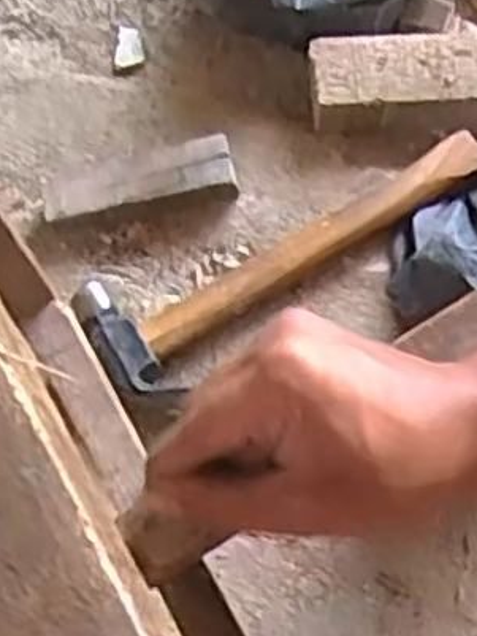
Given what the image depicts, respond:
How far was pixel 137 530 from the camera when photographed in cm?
38.3

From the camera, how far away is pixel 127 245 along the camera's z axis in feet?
1.973

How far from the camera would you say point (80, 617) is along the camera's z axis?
0.476 ft

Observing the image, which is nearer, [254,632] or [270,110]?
[254,632]

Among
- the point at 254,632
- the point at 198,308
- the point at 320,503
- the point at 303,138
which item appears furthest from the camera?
the point at 303,138

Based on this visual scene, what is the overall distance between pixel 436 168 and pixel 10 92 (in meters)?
0.279

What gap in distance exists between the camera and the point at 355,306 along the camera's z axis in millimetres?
560

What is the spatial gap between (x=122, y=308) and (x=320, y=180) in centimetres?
14.1

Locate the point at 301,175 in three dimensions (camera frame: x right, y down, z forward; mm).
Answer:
(39, -85, 598)

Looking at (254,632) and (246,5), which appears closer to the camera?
(254,632)

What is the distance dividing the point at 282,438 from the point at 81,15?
438mm

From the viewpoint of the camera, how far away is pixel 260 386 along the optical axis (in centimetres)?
32.9

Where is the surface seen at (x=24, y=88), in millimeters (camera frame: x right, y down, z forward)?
(-137, -147, 652)

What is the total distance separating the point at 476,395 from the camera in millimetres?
343

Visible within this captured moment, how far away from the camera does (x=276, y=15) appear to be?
598 millimetres

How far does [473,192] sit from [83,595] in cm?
46.1

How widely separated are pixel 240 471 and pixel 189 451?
0.84 inches

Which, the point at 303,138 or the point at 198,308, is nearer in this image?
the point at 198,308

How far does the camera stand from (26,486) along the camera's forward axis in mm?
154

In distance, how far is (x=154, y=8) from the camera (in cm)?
67.1

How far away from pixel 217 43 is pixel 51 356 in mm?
301

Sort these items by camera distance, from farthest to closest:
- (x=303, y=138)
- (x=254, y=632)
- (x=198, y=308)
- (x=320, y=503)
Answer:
1. (x=303, y=138)
2. (x=198, y=308)
3. (x=254, y=632)
4. (x=320, y=503)

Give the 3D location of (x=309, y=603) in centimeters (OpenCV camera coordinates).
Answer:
(3.7, 14.7, 50.3)
